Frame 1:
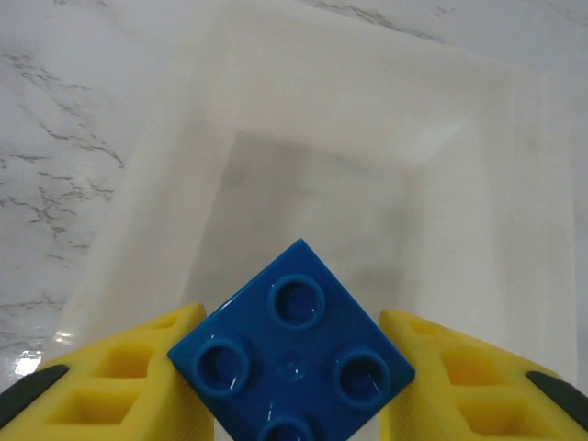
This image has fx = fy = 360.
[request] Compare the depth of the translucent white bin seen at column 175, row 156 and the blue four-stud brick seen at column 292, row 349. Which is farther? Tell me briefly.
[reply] The translucent white bin, by depth.
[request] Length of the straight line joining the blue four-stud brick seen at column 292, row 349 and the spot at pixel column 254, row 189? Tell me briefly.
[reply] Roughly 5.0 inches.
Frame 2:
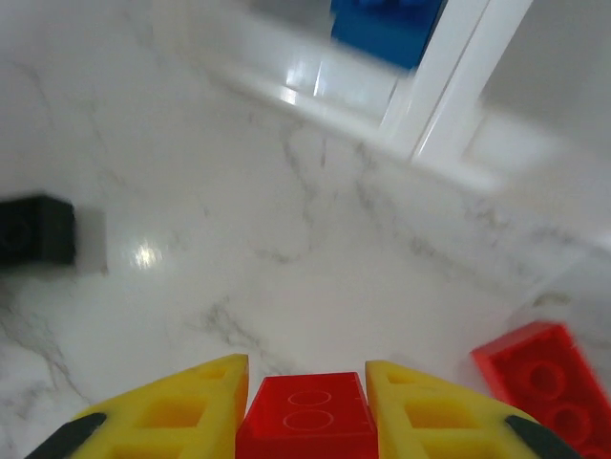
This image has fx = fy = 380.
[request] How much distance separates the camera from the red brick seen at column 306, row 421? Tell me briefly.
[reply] The red brick seen at column 306, row 421 sits about 3.7 inches away.
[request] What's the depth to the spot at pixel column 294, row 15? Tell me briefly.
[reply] I'd say 7.5 inches.
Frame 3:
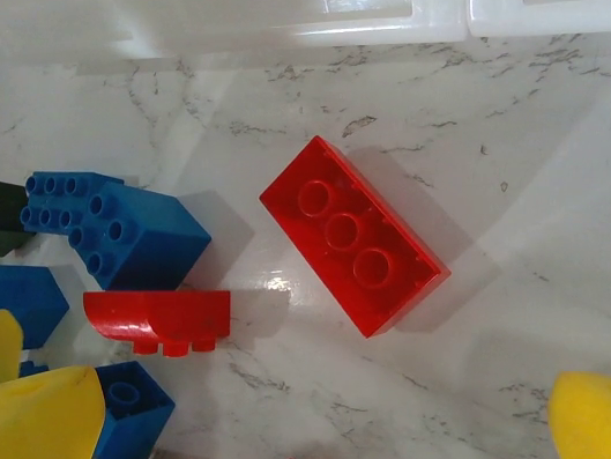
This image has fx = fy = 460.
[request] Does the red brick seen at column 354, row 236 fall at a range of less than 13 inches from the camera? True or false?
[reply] true
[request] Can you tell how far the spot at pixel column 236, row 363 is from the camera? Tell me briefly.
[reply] Approximately 7.5 inches.
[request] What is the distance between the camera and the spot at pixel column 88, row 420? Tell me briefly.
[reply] That's 3.6 inches.
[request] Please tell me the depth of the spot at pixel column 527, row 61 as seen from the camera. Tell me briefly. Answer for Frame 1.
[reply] I'd say 9.1 inches.
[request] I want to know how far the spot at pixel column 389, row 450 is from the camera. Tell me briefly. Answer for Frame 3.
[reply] It's roughly 6.2 inches from the lens.
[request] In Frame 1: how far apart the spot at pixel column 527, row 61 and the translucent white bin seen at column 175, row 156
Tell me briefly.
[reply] Somewhere around 9.5 inches.
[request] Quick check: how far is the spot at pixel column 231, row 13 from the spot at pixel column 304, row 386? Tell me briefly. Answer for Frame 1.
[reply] About 4.5 inches apart.
